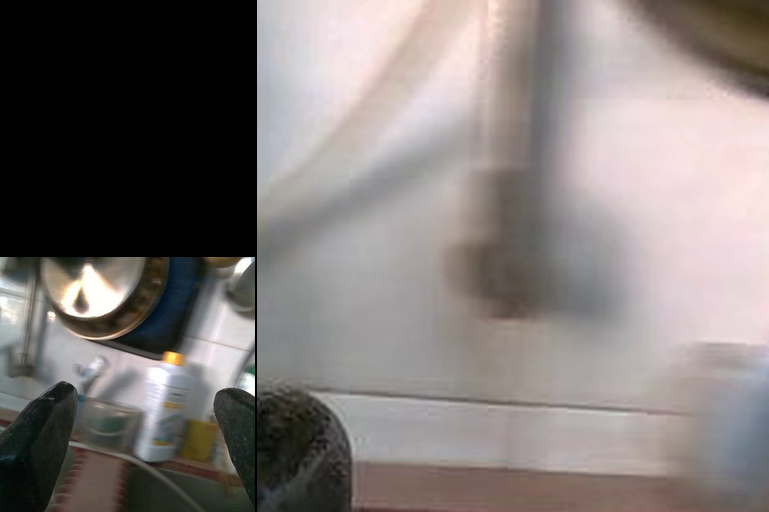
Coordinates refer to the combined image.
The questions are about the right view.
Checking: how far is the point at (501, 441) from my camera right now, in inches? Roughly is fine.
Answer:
about 21 in
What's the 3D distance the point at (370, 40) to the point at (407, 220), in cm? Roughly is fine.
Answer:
about 9 cm
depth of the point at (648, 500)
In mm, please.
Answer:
about 519 mm
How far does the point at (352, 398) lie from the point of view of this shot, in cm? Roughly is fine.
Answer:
about 53 cm
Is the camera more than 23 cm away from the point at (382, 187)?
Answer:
yes
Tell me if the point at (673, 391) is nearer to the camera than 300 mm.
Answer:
no
